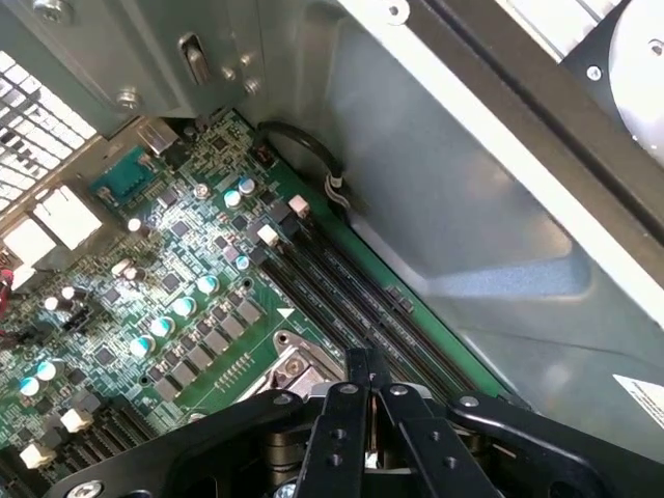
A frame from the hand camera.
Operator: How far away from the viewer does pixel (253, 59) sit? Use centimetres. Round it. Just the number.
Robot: 14
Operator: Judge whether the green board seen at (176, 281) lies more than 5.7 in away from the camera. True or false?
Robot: true
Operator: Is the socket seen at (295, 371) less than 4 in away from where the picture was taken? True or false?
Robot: false
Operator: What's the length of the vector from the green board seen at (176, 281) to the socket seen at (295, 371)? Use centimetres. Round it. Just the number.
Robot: 7
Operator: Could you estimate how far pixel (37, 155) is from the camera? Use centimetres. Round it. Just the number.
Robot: 15
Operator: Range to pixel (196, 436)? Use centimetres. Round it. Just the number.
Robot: 9
